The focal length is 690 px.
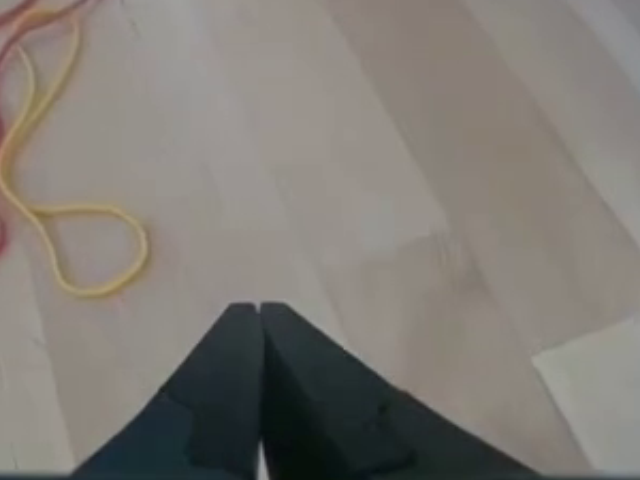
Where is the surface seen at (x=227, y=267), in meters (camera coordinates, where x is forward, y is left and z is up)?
(0.234, 0.032, -0.009)

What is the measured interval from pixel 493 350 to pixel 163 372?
0.333 feet

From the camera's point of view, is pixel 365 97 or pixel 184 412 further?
pixel 365 97

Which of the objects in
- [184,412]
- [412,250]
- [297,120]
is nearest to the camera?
[184,412]

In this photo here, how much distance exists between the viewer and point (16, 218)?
0.794 ft

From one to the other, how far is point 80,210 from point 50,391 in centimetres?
6.7

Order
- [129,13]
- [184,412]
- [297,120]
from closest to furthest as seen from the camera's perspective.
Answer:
[184,412]
[297,120]
[129,13]

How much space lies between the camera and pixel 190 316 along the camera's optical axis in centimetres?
22.6

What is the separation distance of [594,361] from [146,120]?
0.171 meters

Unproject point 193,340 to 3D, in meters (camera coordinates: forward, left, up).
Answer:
(0.223, 0.042, -0.033)

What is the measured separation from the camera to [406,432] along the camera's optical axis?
7.1 cm

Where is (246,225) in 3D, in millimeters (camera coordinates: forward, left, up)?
(241, 26, 5)

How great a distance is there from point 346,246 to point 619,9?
0.455 ft

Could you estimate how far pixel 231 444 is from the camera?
0.065 m

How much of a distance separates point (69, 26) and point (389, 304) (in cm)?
17.8

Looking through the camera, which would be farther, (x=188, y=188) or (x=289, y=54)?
(x=289, y=54)

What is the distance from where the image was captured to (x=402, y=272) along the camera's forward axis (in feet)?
0.765

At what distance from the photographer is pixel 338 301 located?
22.9 cm

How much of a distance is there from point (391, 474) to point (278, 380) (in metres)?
0.029

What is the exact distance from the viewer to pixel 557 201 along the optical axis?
0.244 meters

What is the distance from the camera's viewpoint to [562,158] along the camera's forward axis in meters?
0.251

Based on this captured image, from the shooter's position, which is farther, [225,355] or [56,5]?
[56,5]

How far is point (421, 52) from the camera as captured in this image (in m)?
0.272
